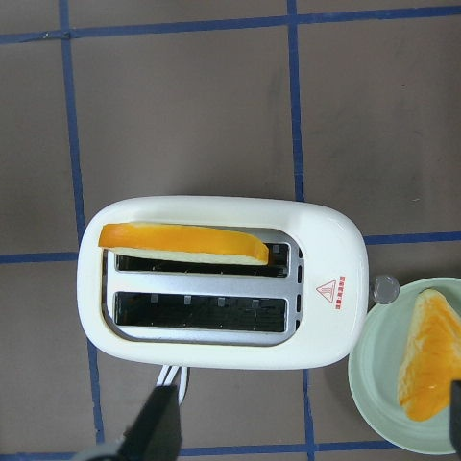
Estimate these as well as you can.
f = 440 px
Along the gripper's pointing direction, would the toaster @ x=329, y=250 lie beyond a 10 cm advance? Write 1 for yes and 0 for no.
1
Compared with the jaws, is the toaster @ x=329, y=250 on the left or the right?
right
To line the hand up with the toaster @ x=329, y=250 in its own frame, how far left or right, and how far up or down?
right 2.5 cm and up 2.8 cm
